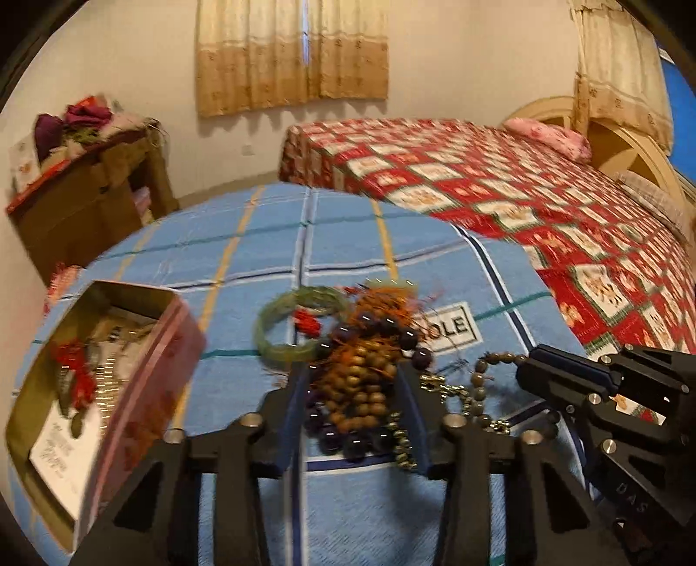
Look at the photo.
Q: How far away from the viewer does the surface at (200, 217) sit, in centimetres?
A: 30.8 centimetres
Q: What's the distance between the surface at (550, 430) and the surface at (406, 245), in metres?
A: 0.194 metres
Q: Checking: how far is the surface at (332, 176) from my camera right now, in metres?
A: 0.632 metres
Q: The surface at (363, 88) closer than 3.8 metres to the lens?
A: yes
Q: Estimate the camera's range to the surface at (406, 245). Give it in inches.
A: 9.6 inches
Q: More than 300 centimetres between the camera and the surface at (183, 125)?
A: no
